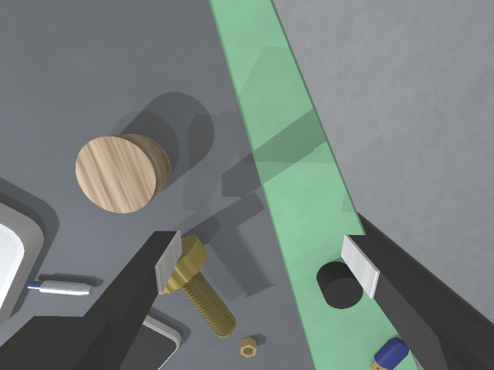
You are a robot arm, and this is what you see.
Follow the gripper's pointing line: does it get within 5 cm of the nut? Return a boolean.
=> false
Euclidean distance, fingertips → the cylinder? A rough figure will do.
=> 9 cm
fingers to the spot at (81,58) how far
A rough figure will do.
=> 15 cm
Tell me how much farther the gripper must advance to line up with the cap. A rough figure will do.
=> 1 cm
